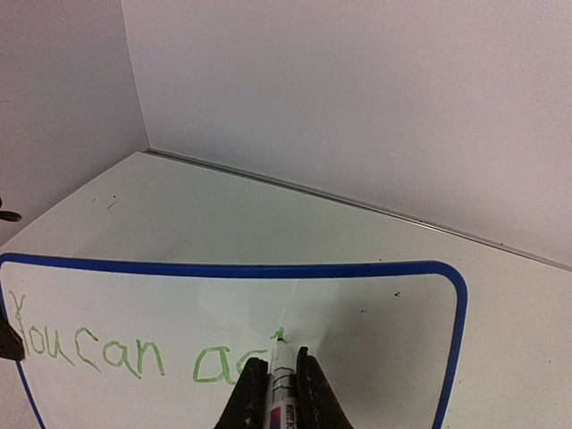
Operator: Which is further off, the spot at (258,234) or the spot at (399,315)? Answer in a sentence.
Robot: Comparing the spot at (258,234) with the spot at (399,315), the object at greater depth is the spot at (258,234).
Operator: Please tell me the depth of the spot at (317,147) as seen from the camera. Answer in a sentence.
Robot: The camera is separated from the spot at (317,147) by 52.1 cm.
Operator: What's the depth of the spot at (241,59) in this frame? Answer in a sentence.
Robot: In camera coordinates, the spot at (241,59) has a depth of 49.2 cm.
Operator: What's the camera's distance to the spot at (512,412)? Answer in a sentence.
Robot: From the viewpoint of this photo, the spot at (512,412) is 20.9 cm away.
Operator: Say whether the spot at (471,264) is located less than 90 cm from the camera that shot this. (Y/N)
Robot: Y.
Operator: At what distance from the camera does the spot at (301,385) appear? Answer in a sentence.
Robot: The spot at (301,385) has a depth from the camera of 7.3 cm.
Operator: Not the pixel distance, the real one: how far is the spot at (512,412) from the spot at (399,315)? Answer in a sentence.
Robot: Going straight from the spot at (512,412) to the spot at (399,315) covers 25.7 cm.
Operator: How far is the spot at (258,234) away from the spot at (301,385)? Answer in a sentence.
Robot: Taking depth into account, the spot at (258,234) and the spot at (301,385) are 38.9 cm apart.
